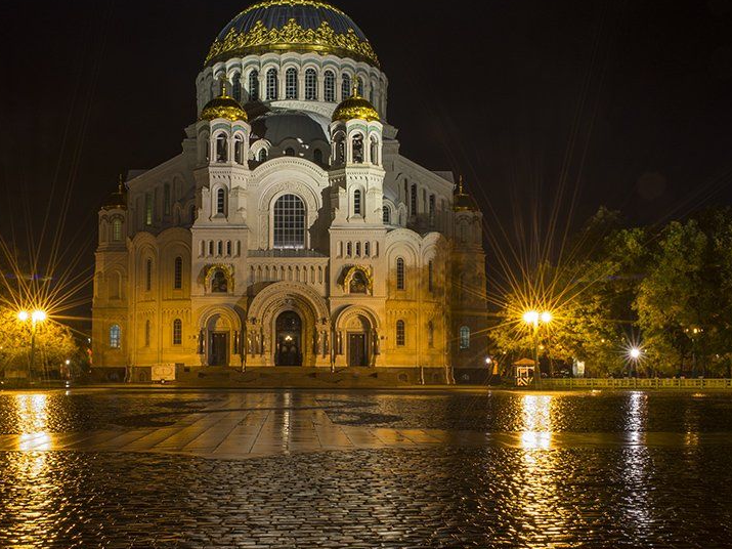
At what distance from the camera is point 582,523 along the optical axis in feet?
30.5

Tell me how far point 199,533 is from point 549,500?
4315 millimetres

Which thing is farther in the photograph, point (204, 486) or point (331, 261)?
point (331, 261)

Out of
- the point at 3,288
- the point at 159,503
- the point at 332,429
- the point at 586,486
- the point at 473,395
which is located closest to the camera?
the point at 159,503

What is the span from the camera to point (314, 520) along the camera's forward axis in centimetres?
924

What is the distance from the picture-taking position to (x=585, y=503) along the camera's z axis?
34.9 ft

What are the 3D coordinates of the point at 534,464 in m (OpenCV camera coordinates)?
(2.59, 2.92, 14.55)

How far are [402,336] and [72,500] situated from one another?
54627 mm

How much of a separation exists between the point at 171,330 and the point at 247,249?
7.67 metres

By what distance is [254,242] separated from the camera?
6477cm

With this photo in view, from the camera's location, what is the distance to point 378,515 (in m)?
9.57

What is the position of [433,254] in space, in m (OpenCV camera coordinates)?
(4.69, -1.38, 66.13)

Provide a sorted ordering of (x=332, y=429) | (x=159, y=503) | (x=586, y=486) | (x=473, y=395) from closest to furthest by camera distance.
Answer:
(x=159, y=503)
(x=586, y=486)
(x=332, y=429)
(x=473, y=395)

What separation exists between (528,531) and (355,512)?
1.84 metres

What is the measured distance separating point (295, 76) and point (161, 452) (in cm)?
5995

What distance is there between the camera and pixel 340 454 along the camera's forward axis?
1570cm

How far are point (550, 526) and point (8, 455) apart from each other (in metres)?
9.92

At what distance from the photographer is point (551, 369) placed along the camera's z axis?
61.8m

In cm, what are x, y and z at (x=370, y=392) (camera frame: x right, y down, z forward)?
(19, 578, 4583)

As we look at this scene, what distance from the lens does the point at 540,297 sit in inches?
2215

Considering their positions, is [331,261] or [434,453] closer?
[434,453]

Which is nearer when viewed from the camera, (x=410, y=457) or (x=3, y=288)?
(x=410, y=457)

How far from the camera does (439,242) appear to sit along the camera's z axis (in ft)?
219
